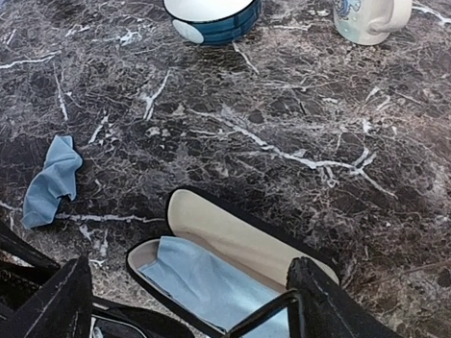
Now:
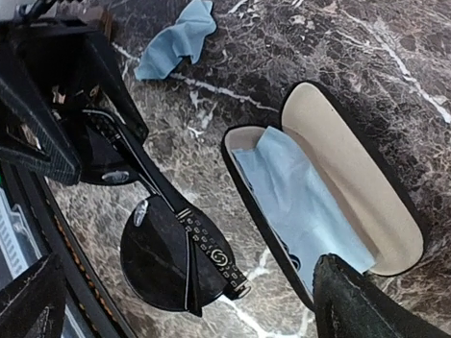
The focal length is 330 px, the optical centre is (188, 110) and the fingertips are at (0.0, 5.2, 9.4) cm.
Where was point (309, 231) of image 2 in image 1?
[235, 308]
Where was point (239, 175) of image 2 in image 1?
[154, 287]
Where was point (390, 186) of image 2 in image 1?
[285, 244]
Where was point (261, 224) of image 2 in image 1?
[191, 319]
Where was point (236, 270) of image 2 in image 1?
out of view
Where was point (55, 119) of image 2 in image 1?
out of view
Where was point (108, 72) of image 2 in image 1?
out of view
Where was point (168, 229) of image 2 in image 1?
out of view
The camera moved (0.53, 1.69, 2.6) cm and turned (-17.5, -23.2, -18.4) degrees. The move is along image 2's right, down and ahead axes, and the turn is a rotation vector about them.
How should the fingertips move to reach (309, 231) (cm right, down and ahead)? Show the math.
Match in image 1: (235, 308)
Lens distortion: too large to triangulate
Depth by eye ~ 21.6 cm
Right of the camera ~ 8.7 cm
Down from the camera ~ 8.8 cm
Offset = (right, down, depth) - fingertips = (8.7, 8.8, 21.6) - (0.0, 5.2, 9.4) = (8.7, 3.6, 12.2) cm
Between the fingers? no
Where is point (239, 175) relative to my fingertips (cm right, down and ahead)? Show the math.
Match in image 1: (154, 287)
Lens distortion: too large to triangulate
Depth by eye ~ 22.6 cm
Right of the camera ~ 3.6 cm
Down from the camera ~ 4.6 cm
Offset = (right, down, depth) - fingertips = (3.6, 4.6, 22.6) - (0.0, 5.2, 9.4) = (3.6, -0.6, 13.2) cm
Between the fingers? no
